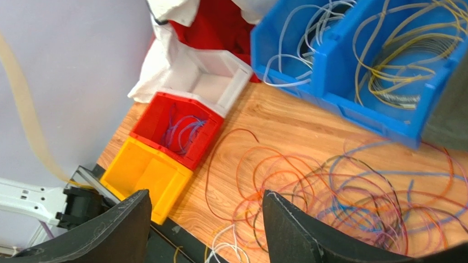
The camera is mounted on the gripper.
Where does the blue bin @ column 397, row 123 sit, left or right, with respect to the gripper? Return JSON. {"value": "right"}
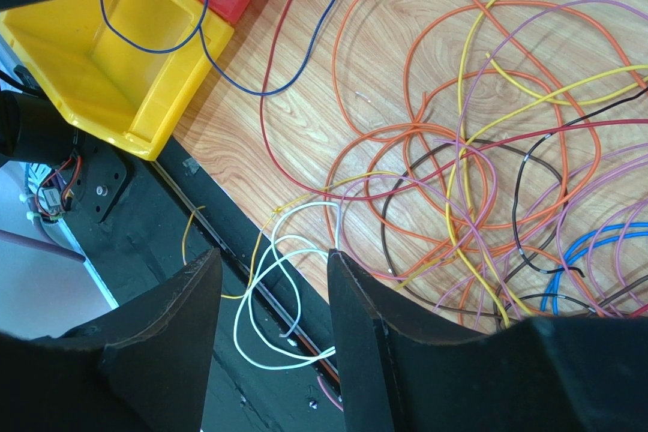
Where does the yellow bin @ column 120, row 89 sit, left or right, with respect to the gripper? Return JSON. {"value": "left"}
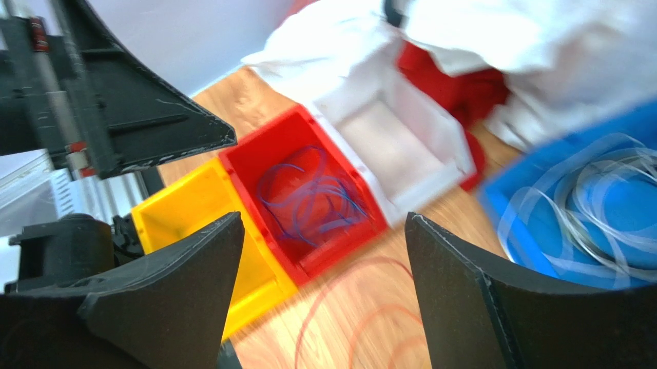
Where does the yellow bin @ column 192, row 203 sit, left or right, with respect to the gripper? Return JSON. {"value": "left"}
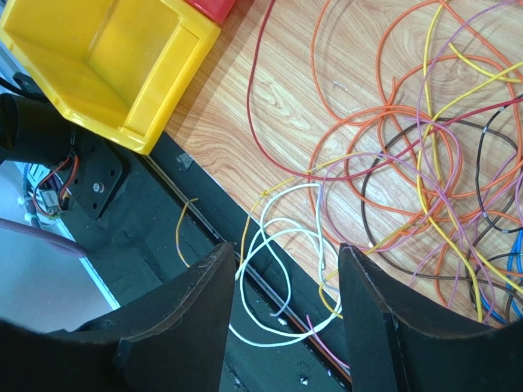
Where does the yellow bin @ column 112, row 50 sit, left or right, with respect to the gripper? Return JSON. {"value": "left"}
